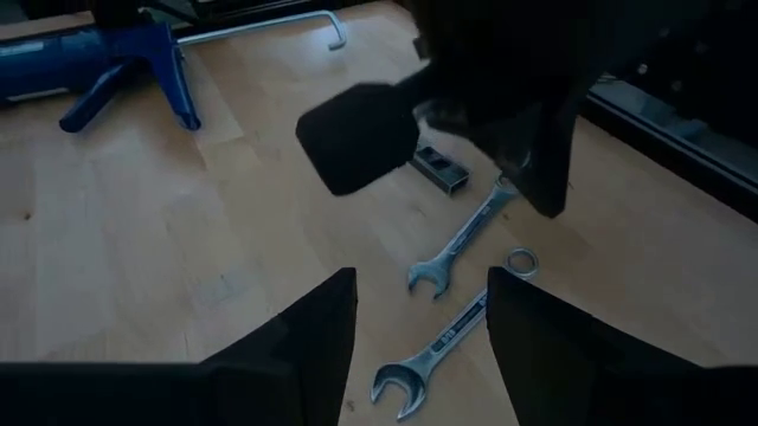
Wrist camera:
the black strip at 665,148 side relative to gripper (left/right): right
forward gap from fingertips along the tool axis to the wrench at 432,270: 13.9 centimetres
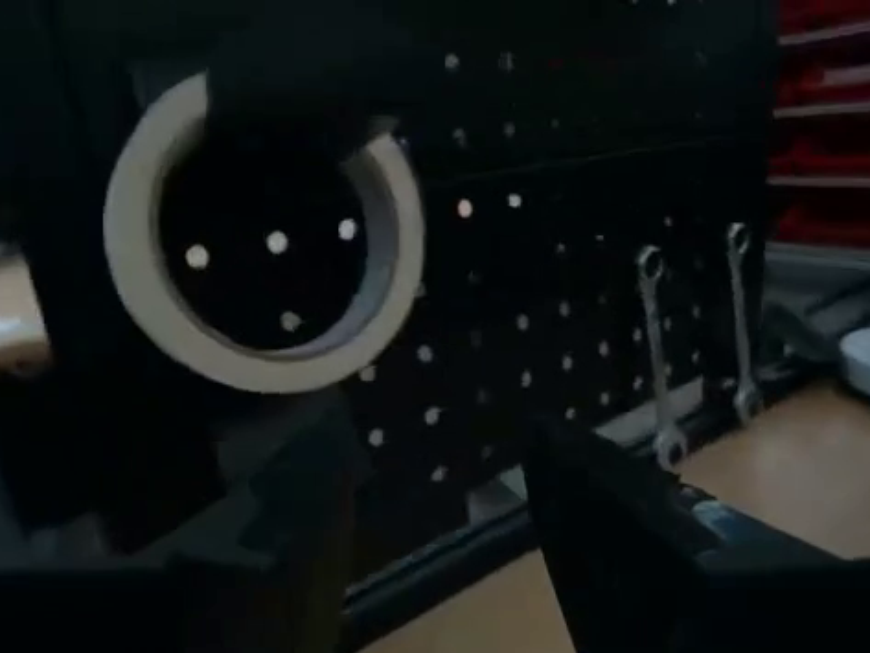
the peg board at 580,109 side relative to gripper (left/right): right
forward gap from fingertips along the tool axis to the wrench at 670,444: 22.9 centimetres
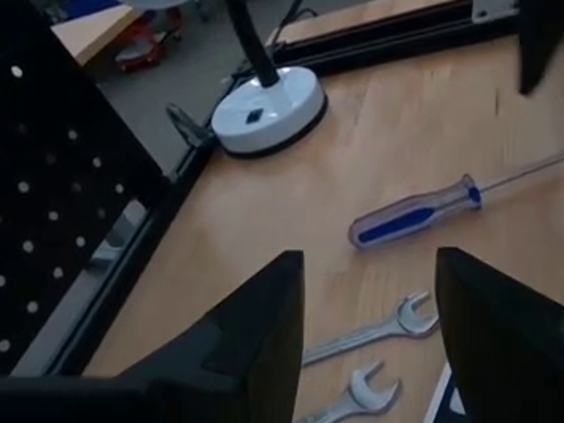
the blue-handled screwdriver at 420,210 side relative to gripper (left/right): right
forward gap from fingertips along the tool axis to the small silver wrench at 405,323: 17.1 centimetres
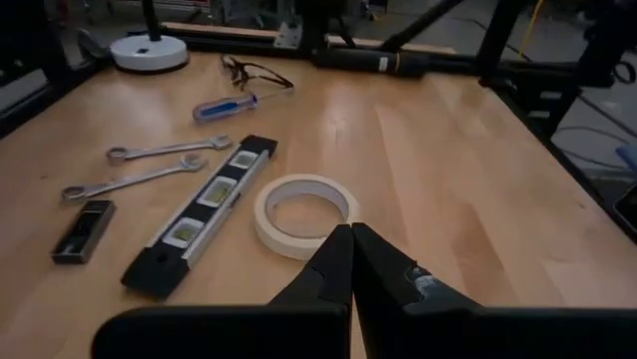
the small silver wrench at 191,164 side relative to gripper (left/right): left
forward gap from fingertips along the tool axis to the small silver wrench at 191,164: 26.6 centimetres
